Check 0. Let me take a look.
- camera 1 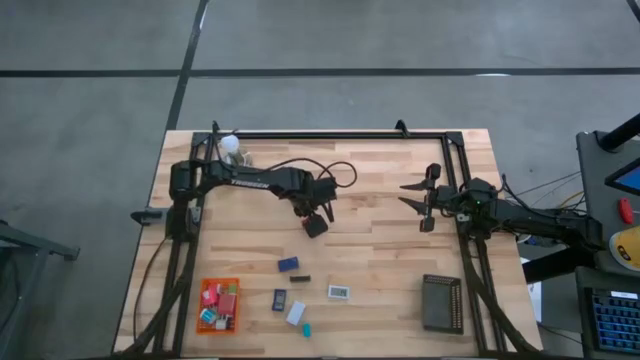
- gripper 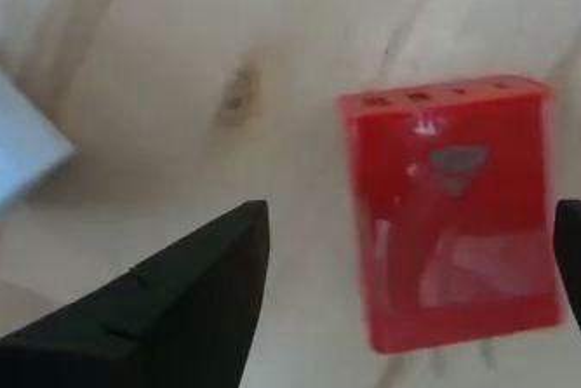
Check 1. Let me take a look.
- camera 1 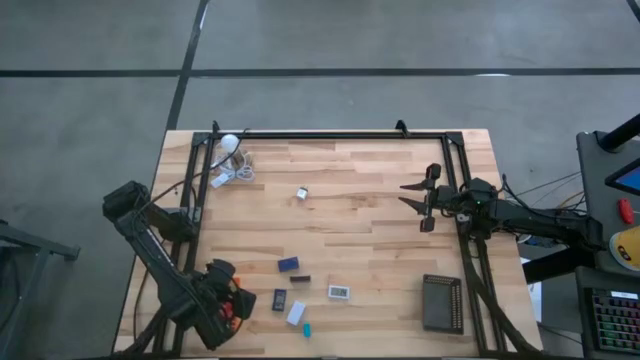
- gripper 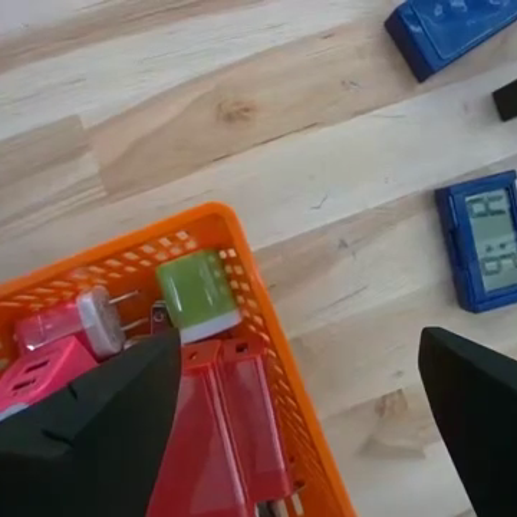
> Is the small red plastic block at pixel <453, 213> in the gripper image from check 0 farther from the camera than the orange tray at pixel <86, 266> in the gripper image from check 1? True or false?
False.
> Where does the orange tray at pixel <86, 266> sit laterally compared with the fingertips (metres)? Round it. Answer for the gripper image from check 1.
left: 0.07
